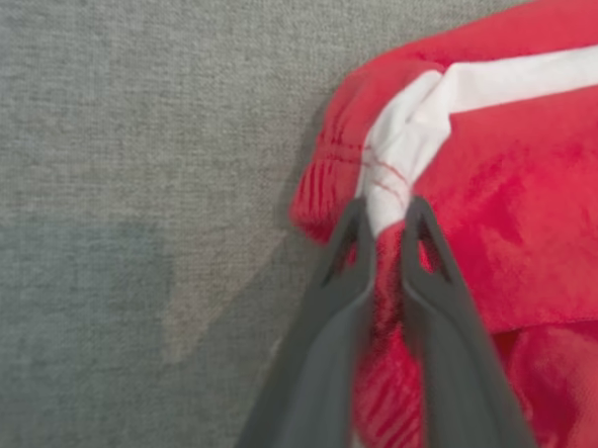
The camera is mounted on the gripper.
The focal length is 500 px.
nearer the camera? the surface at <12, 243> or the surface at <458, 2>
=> Should be the surface at <12, 243>.
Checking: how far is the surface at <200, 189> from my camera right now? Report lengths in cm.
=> 12.4 cm or so.
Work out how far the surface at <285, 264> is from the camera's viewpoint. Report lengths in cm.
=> 12.9 cm or so.
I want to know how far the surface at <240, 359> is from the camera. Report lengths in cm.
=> 12.6 cm from the camera.
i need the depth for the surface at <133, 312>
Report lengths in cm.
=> Its depth is about 12.0 cm.
